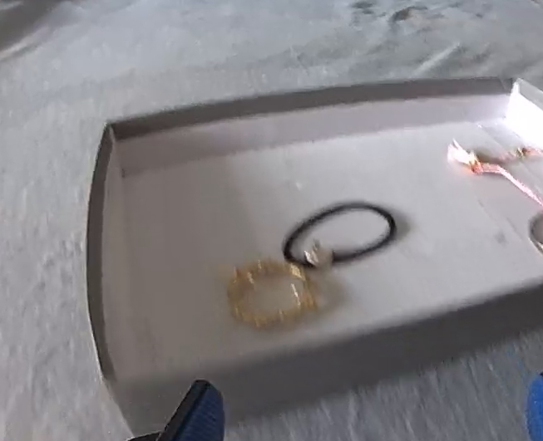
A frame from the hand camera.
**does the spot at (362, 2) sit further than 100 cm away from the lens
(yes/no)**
No

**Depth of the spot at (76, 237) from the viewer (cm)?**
About 26.4 cm

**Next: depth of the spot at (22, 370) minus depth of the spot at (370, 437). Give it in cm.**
About 2.9 cm

